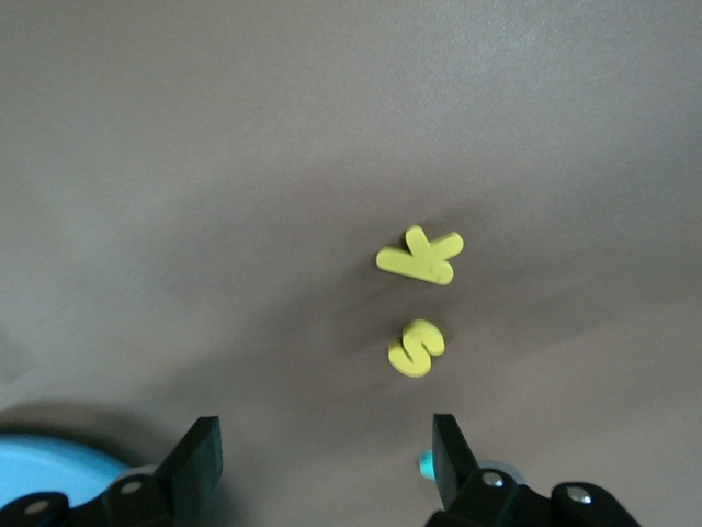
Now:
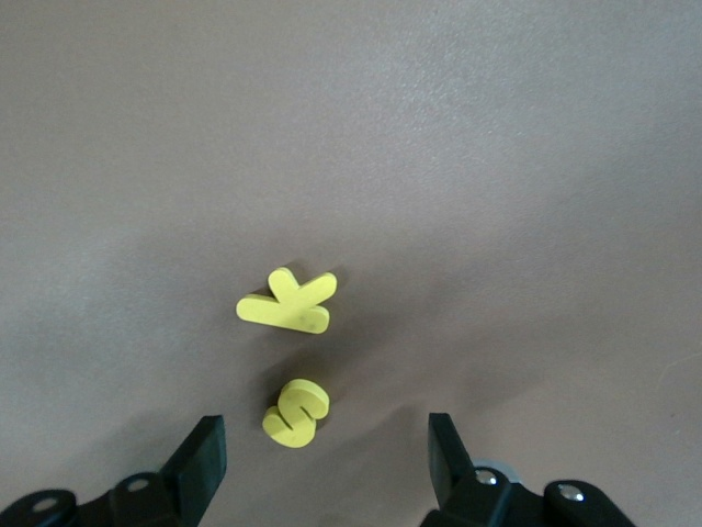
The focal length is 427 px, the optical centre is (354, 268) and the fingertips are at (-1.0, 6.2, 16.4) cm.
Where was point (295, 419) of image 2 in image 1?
[416, 353]
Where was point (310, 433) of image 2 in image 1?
[427, 366]
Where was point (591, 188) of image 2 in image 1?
out of view
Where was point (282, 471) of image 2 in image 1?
[401, 397]
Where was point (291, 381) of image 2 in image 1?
[414, 321]
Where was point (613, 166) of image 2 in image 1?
out of view
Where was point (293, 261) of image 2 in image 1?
[426, 220]
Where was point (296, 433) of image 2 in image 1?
[415, 365]
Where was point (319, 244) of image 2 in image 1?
[449, 206]
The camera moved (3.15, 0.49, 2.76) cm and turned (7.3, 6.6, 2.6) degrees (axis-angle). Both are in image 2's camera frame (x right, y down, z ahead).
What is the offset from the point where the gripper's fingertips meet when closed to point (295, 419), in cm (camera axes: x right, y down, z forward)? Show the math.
In image 1: (416, 353)
Lens distortion: small
Corrected for the turn = (416, 353) rotated by (-7.3, -6.6, -2.6) degrees = (373, 408)
Parallax in x = 373 - 295 = 78 px
Pixels from centre = 373 - 354 = 19 px
Depth = (focal length * move right - pixels from centre * move ahead) / parallax = (427 * 3.15 - 19 * 2.76) / 78 = (1345.05 - 52.44) / 78 = 1292.61 / 78 = 16.6 cm
Right of the camera = (x - centre x) * depth / focal length = (295 - 354) * 16.6 / 427 = -2.3 cm
Down from the camera = (y - centre y) * depth / focal length = (419 - 268) * 16.6 / 427 = 5.9 cm
Offset = (right, down, depth) - fingertips = (-2.3, 5.9, 16.6) - (-1.0, 6.2, 16.4) = (-1.3, -0.3, 0.2) cm
Between the fingers? yes
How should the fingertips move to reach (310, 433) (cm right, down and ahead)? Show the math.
In image 1: (427, 366)
Lens distortion: small
Corrected for the turn = (427, 366) rotated by (-7.3, -6.6, -2.6) degrees = (385, 421)
Parallax in x = 385 - 310 = 75 px
Pixels from centre = 385 - 354 = 31 px
Depth = (focal length * move right - pixels from centre * move ahead) / parallax = (427 * 3.15 - 31 * 2.76) / 75 = (1345.05 - 85.56) / 75 = 1259.49 / 75 = 16.8 cm
Right of the camera = (x - centre x) * depth / focal length = (310 - 354) * 16.8 / 427 = -1.7 cm
Down from the camera = (y - centre y) * depth / focal length = (433 - 268) * 16.8 / 427 = 6.5 cm
Offset = (right, down, depth) - fingertips = (-1.7, 6.5, 16.8) - (-1.0, 6.2, 16.4) = (-0.7, 0.3, 0.4) cm
Between the fingers? yes
